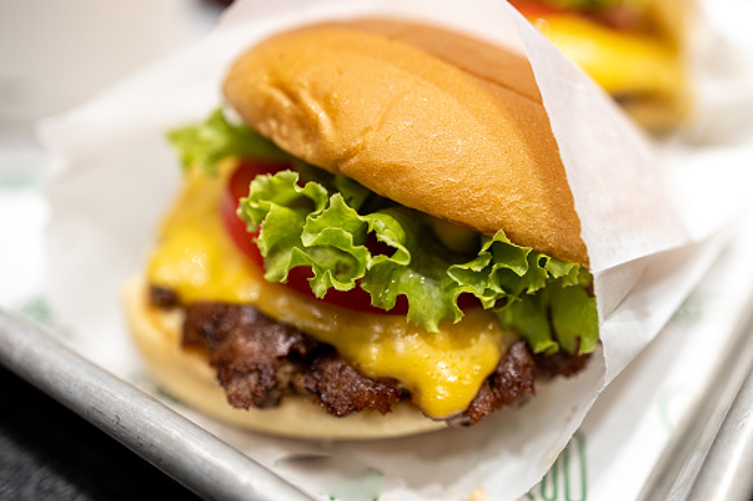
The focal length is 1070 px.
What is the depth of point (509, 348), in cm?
26.1
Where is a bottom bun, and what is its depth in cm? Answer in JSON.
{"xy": [212, 395], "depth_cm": 28.0}
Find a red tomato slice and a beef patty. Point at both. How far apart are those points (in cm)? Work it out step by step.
Red tomato slice: pixel (299, 272), depth ≈ 26.1 cm
Beef patty: pixel (323, 371), depth ≈ 25.8 cm
Offset in the image plane ≈ 2.5 cm
Depth offset = 26.1 - 25.8 = 0.3 cm
Total distance = sqrt(offset in the image plane^2 + depth offset^2) = sqrt(2.5^2 + 0.3^2) = 2.5 cm
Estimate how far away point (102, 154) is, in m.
0.345
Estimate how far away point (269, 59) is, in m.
0.275
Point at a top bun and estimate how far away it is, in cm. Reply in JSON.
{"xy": [417, 123], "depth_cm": 24.7}
